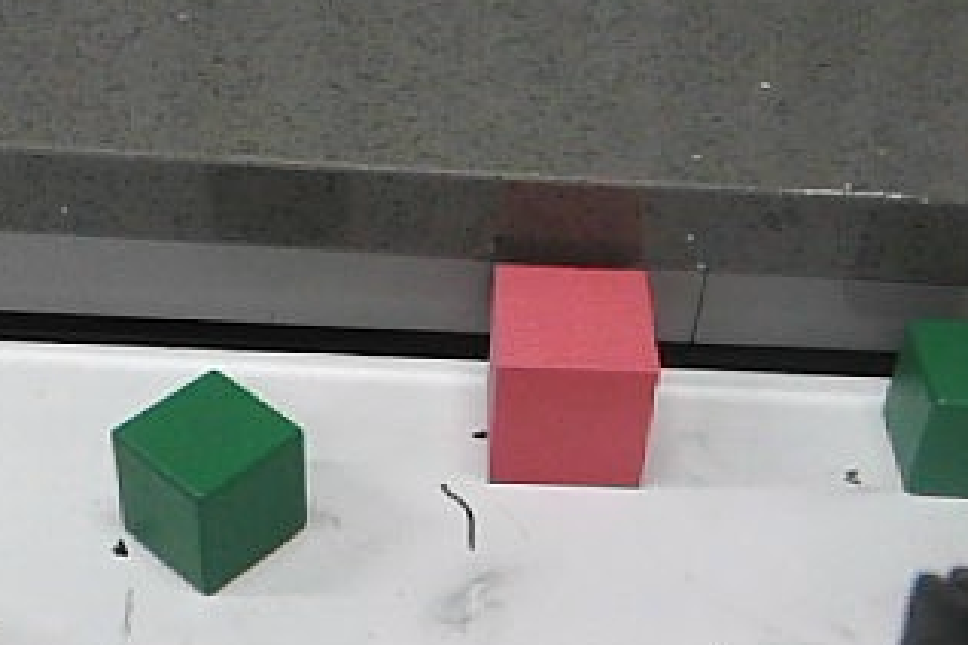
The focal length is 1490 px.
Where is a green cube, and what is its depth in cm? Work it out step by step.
Pixel: (205, 463)
Edges: (131, 534), (289, 421)
Apparent span = sqrt((289 - 131)^2 + (534 - 421)^2) = 194 px
True span: about 7.2 cm
Distance = focal length * true span / apparent span = 1490 * 7.2 / 194 = 55.3 cm
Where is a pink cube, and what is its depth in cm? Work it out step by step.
Pixel: (570, 390)
Edges: (575, 269), (575, 482)
Apparent span = 482 - 269 = 213 px
True span: about 8.1 cm
Distance = focal length * true span / apparent span = 1490 * 8.1 / 213 = 56.7 cm
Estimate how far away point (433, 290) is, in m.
0.61
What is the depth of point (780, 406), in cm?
61.4
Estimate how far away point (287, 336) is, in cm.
63.1
